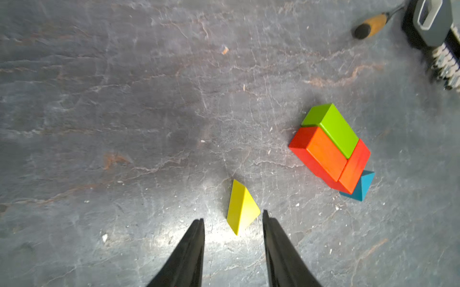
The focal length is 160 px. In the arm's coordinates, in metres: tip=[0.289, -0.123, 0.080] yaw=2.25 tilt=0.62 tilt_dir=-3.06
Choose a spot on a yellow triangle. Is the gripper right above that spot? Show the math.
Yellow triangle: at (242, 208)
Going straight down, the gripper lands at: (206, 196)
Gap right in the picture ≈ 0.028 m
Gap up in the picture ≈ -0.007 m
Picture right, in the arm's axes = (cos(yaw), sin(yaw)) = (cos(2.25), sin(2.25)) = (-0.628, 0.778)
Picture up, in the arm's axes = (-sin(yaw), cos(yaw)) = (-0.778, -0.628)
Move = gap right · picture right + gap up · picture up = 0.028 · (-0.628, 0.778) + (-0.007) · (-0.778, -0.628) = (-0.012, 0.026) m
Target = tip + move = (0.289, -0.123) + (-0.012, 0.026) = (0.277, -0.097) m
Distance to move = √((-0.012)² + 0.026²) = 0.029 m
Lined up (within 0.02 m)? 0.029 ≥ 0.02, so no
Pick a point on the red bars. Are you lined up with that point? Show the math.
Red bars: at (324, 159)
Going straight down, the gripper lands at: (206, 196)
Gap right in the picture ≈ 0.122 m
Gap up in the picture ≈ 0.032 m
Picture right, in the arm's axes = (cos(yaw), sin(yaw)) = (cos(2.25), sin(2.25)) = (-0.628, 0.778)
Picture up, in the arm's axes = (-sin(yaw), cos(yaw)) = (-0.778, -0.628)
Move = gap right · picture right + gap up · picture up = 0.122 · (-0.628, 0.778) + 0.032 · (-0.778, -0.628) = (-0.102, 0.075) m
Target = tip + move = (0.289, -0.123) + (-0.102, 0.075) = (0.187, -0.048) m
Distance to move = √((-0.102)² + 0.075²) = 0.127 m
Lined up (within 0.02 m)? 0.127 ≥ 0.02, so no
